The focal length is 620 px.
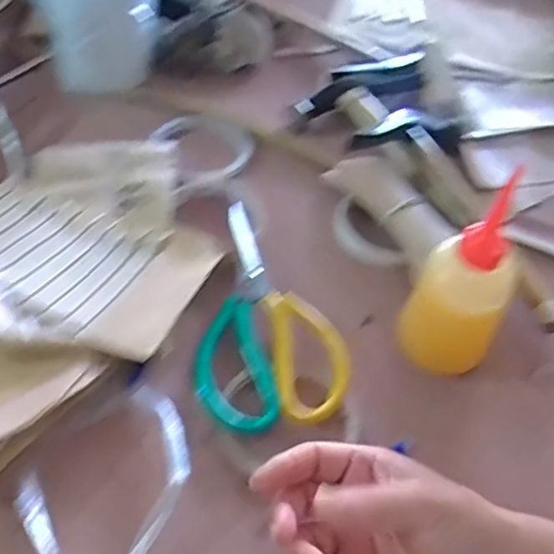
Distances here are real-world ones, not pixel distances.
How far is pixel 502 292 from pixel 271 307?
0.165 meters

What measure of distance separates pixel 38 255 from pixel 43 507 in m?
0.186

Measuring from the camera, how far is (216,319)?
0.457 m

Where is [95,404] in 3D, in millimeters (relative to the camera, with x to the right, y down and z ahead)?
(-117, 81, 401)

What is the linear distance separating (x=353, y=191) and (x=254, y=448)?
244 mm

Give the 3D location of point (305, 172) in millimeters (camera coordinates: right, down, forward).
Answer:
(27, -97, 571)

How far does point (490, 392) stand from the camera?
443 millimetres

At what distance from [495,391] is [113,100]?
0.445m

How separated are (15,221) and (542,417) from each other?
0.422 metres

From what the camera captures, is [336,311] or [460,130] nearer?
[336,311]

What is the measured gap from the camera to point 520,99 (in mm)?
662

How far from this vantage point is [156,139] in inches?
22.38

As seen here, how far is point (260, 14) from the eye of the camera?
2.221ft

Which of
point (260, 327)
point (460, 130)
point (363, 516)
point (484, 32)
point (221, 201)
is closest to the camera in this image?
point (363, 516)

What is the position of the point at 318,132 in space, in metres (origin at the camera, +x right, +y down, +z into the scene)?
(0.041, -0.143, 0.605)

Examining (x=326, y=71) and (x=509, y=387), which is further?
(x=326, y=71)

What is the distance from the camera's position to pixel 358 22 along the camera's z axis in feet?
2.490

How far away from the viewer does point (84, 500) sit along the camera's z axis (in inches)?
14.69

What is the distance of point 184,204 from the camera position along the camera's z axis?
1.710ft

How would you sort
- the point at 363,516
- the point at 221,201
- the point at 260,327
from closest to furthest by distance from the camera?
1. the point at 363,516
2. the point at 260,327
3. the point at 221,201

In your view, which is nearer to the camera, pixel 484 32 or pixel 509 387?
pixel 509 387

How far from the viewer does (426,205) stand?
0.518 m

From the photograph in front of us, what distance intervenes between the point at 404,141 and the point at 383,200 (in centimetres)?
7.9
